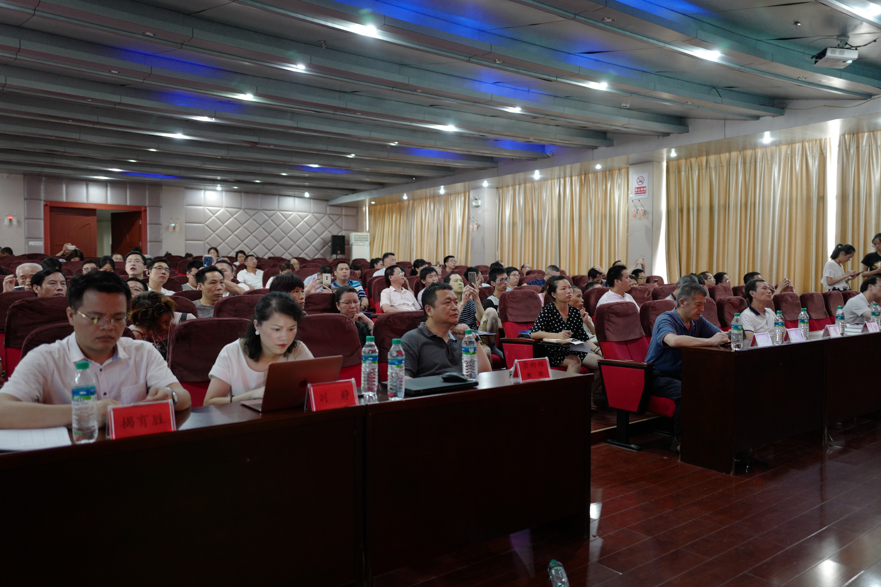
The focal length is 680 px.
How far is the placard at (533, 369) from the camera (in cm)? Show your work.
Edge pixels: (511, 370), (549, 366)
Actual span: about 17.3 cm
Span in the image = sqrt((549 - 511)^2 + (370 - 366)^2) = 38 px
Distance = focal length * actual span / span in the image = 680 * 17.3 / 38 = 309.6 cm
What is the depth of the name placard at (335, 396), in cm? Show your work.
Edge pixels: (306, 398), (356, 392)
Actual span: about 17.9 cm
Span in the image = sqrt((356 - 306)^2 + (398 - 392)^2) = 50 px
Distance = focal length * actual span / span in the image = 680 * 17.9 / 50 = 243.4 cm
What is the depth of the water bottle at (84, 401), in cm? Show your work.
Edge pixels: (83, 359), (86, 442)
Actual span: about 23.4 cm
Span in the image = sqrt((86 - 83)^2 + (442 - 359)^2) = 83 px
Distance = focal length * actual span / span in the image = 680 * 23.4 / 83 = 191.7 cm
